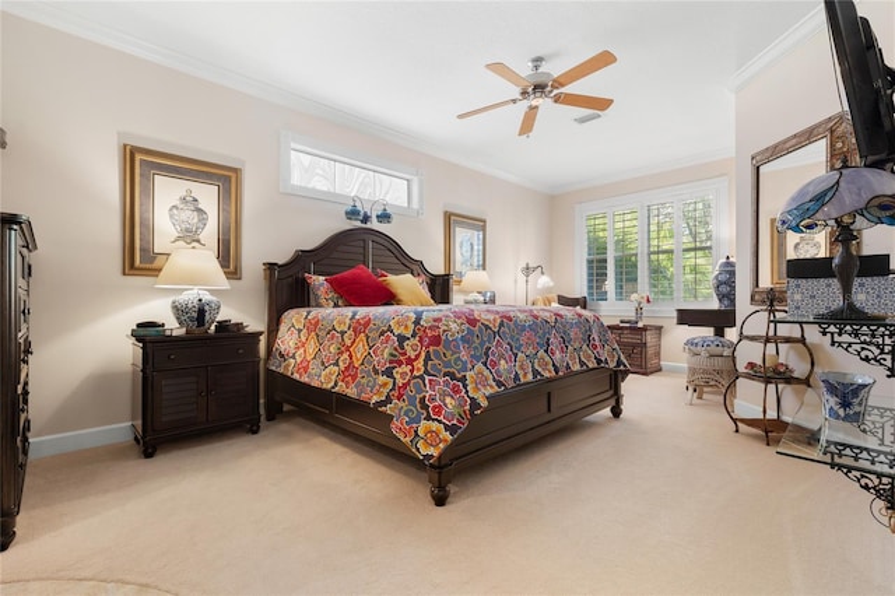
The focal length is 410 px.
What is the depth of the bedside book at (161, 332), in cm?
268.9
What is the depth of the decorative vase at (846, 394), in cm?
127.2
